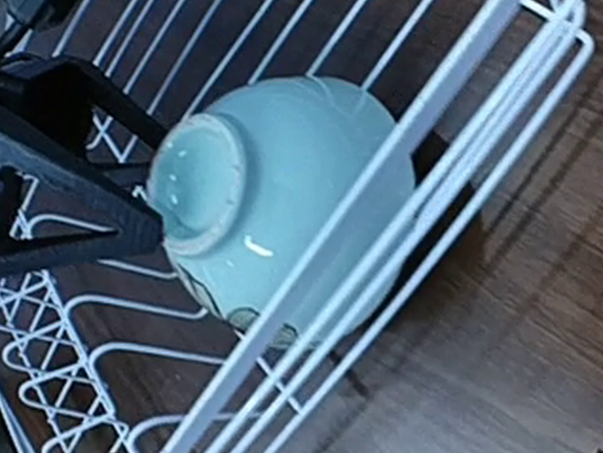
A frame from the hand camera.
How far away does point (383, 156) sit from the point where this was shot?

roughly 0.154 m

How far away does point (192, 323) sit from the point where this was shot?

roughly 0.351 m

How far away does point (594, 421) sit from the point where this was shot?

roughly 0.216 m

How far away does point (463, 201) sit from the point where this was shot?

roughly 0.261 m

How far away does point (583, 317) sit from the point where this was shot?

roughly 0.225 m

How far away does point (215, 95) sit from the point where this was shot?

roughly 0.366 m

